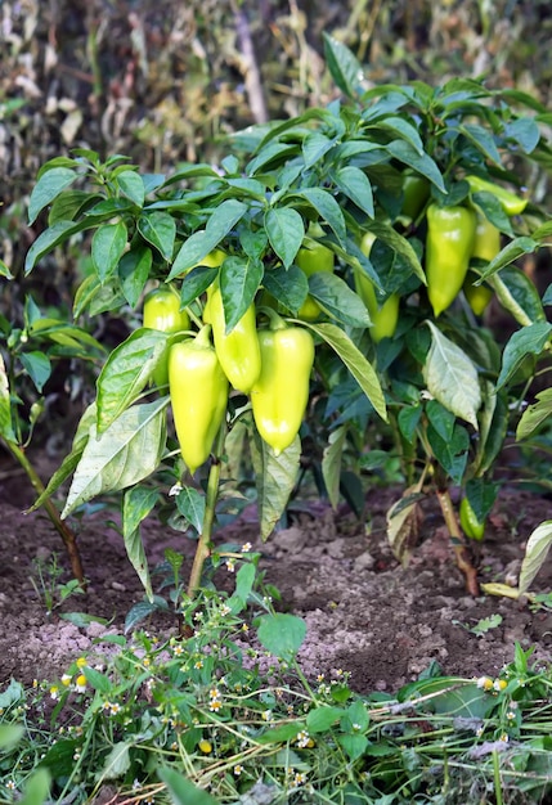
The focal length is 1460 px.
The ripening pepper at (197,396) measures 44 millimeters across.
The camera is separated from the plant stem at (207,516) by 1242 millimeters.
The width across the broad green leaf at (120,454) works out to 59 millimeters.
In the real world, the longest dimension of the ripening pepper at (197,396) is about 110 millimeters.
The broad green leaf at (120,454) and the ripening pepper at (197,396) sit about 89 millimeters from each other.
